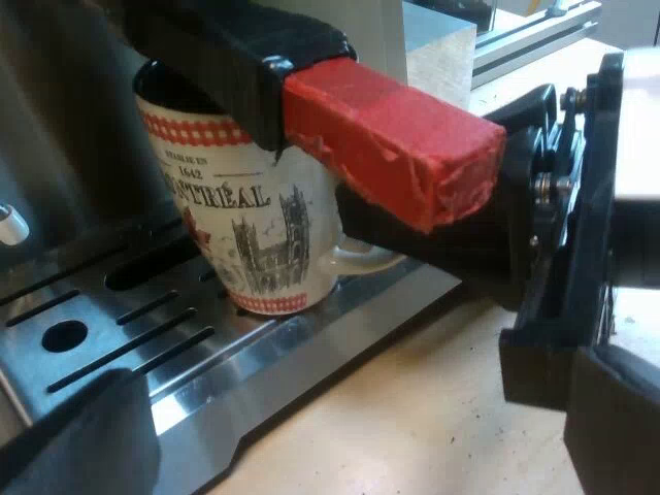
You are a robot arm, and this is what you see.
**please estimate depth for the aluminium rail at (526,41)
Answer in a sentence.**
The aluminium rail at (526,41) sits 56.4 centimetres from the camera.

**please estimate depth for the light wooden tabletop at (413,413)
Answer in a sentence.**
The light wooden tabletop at (413,413) sits 29.1 centimetres from the camera.

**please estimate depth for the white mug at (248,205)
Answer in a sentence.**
The white mug at (248,205) sits 21.2 centimetres from the camera.

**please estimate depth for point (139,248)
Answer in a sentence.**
Point (139,248) sits 30.2 centimetres from the camera.

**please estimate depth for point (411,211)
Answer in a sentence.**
Point (411,211) sits 11.6 centimetres from the camera.

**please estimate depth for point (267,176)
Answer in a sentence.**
Point (267,176) sits 20.5 centimetres from the camera.

